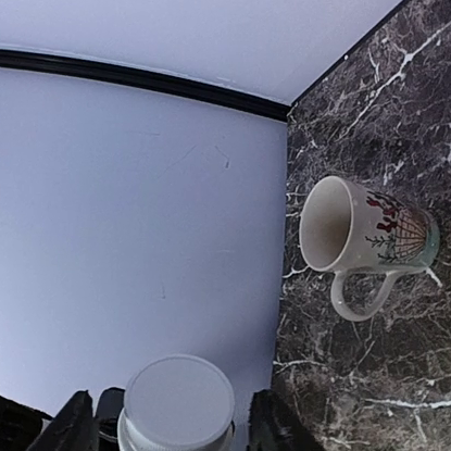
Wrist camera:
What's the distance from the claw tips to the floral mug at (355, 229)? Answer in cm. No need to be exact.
around 26 cm
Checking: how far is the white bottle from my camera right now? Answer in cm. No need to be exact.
around 8 cm
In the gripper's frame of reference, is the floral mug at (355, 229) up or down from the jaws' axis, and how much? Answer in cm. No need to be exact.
5 cm down
